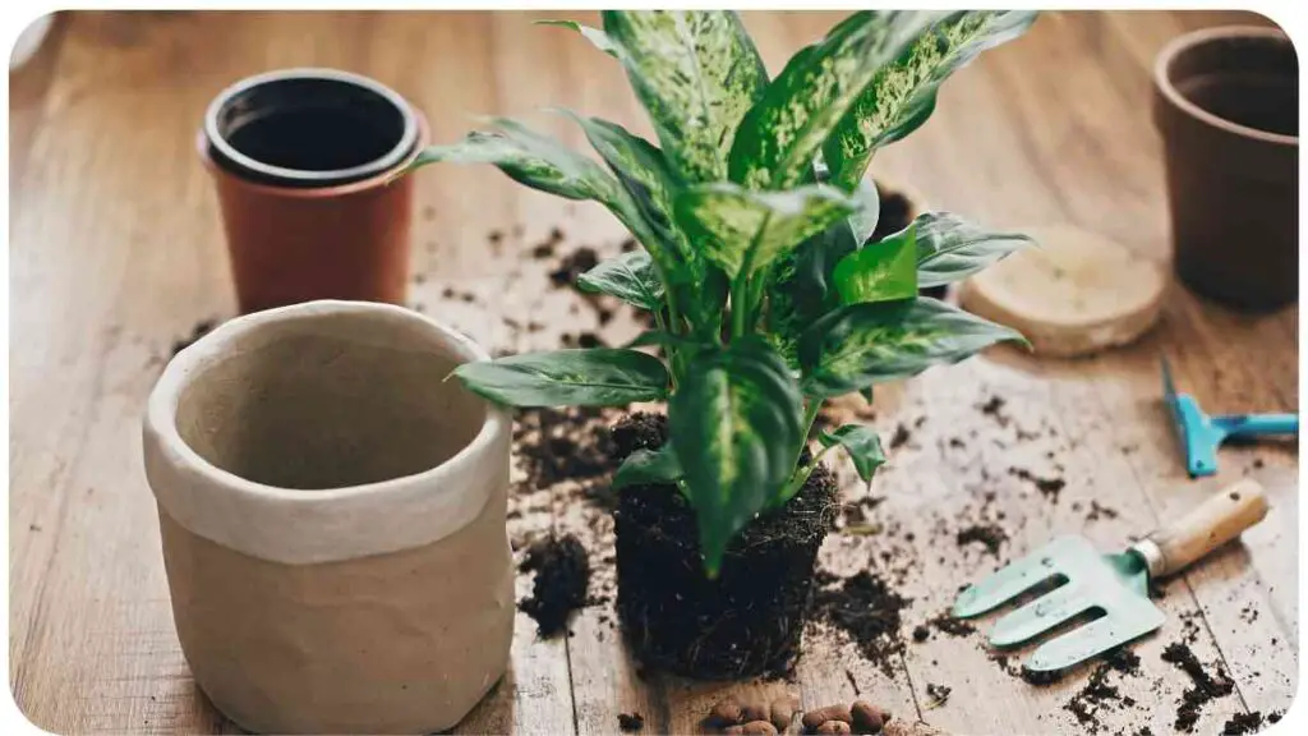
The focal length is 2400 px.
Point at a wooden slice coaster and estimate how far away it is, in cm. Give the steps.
Position in the image: (1069, 291)
Opposite edges: (959, 291), (1160, 294)
Apparent size = √((1160 - 959)² + (294 - 291)²) = 201 px
True size ≈ 11.4 cm
Depth = focal length · true size / apparent size = 2400 · 11.4 / 201 = 136.1 cm
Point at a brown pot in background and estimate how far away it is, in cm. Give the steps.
Position in the image: (1233, 162)
Opposite edges: (1221, 30), (1246, 307)
Apparent size = √((1246 - 1221)² + (307 - 30)²) = 278 px
True size ≈ 15.9 cm
Depth = focal length · true size / apparent size = 2400 · 15.9 / 278 = 137.3 cm
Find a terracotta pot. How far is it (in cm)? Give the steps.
Position in the image: (332, 521)
Opposite edges: (285, 309), (383, 730)
Apparent size = √((383 - 285)² + (730 - 309)²) = 432 px
True size ≈ 18.9 cm
Depth = focal length · true size / apparent size = 2400 · 18.9 / 432 = 105.0 cm
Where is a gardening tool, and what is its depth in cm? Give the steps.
Position in the image: (1105, 582)
Opposite edges: (990, 634), (1265, 509)
Apparent size = √((1265 - 990)² + (634 - 509)²) = 302 px
True size ≈ 14.8 cm
Depth = focal length · true size / apparent size = 2400 · 14.8 / 302 = 117.6 cm
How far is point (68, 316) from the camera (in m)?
1.332
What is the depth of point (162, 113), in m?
1.510
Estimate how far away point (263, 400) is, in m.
1.097
